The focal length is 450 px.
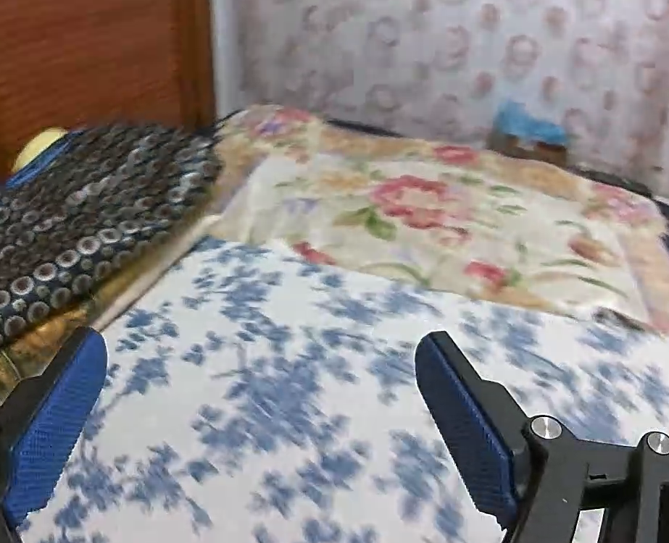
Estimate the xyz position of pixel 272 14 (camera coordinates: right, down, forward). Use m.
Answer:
(-0.267, -1.239, 1.896)

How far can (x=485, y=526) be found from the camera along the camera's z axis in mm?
233

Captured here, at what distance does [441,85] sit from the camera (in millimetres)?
1860

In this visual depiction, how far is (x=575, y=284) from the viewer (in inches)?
33.08

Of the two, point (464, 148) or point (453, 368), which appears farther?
point (464, 148)

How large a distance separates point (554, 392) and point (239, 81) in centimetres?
224.1

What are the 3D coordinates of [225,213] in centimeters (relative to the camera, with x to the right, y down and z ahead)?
(-23.1, -12.3, 92.7)

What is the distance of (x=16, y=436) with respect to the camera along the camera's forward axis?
6.6 centimetres

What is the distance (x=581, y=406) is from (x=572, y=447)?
28.2 centimetres

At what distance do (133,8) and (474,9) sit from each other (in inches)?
56.09

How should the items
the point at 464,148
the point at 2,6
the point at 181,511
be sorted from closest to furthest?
the point at 181,511
the point at 2,6
the point at 464,148

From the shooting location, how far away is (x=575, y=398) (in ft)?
1.021

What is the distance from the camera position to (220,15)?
77.09 inches

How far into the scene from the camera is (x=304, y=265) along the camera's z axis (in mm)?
412

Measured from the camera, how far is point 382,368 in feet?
1.080

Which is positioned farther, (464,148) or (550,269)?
(464,148)

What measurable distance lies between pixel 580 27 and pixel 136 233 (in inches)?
77.80

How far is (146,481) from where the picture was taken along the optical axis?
8.94 inches

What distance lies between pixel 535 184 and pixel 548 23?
0.931 metres

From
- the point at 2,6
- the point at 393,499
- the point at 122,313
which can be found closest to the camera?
the point at 393,499

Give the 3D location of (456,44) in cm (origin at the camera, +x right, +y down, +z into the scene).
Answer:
(57.2, -96.8, 173.8)

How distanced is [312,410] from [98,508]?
15.3 centimetres

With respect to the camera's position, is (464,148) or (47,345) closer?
(47,345)
